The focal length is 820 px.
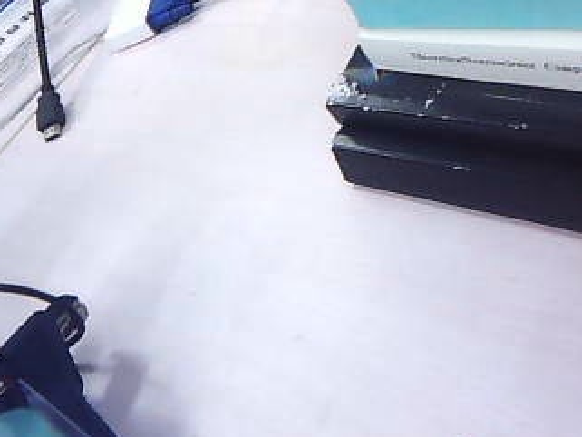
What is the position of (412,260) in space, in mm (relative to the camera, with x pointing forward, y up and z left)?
(373, -18, -54)

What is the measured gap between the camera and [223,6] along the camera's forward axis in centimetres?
59.8

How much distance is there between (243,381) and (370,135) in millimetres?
127

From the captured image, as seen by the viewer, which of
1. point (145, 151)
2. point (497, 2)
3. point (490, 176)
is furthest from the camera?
point (145, 151)

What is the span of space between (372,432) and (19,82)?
47.3 cm

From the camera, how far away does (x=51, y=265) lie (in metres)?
0.498

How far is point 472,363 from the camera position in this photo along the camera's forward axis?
33.0 cm

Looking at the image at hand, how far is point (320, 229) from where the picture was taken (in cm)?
41.1

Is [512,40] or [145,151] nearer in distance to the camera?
[512,40]

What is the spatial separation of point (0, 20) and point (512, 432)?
59.5 centimetres

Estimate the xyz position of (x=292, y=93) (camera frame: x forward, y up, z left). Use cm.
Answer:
(49.0, 7.5, -0.1)

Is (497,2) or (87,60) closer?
(497,2)

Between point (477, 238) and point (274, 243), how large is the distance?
0.106 m

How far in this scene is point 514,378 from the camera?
0.318 meters

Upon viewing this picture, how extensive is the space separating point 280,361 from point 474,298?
0.090 m

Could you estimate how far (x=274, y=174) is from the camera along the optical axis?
45.2 centimetres

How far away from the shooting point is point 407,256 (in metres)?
0.375

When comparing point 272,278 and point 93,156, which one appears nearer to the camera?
point 272,278

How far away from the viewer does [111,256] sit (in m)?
0.475

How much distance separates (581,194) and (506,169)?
0.103 feet

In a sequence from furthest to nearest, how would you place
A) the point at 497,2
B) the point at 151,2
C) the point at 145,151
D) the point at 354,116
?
the point at 151,2 → the point at 145,151 → the point at 354,116 → the point at 497,2

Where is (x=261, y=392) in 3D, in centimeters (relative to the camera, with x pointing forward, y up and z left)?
(36.8, -7.5, 1.3)

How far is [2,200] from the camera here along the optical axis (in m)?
0.572
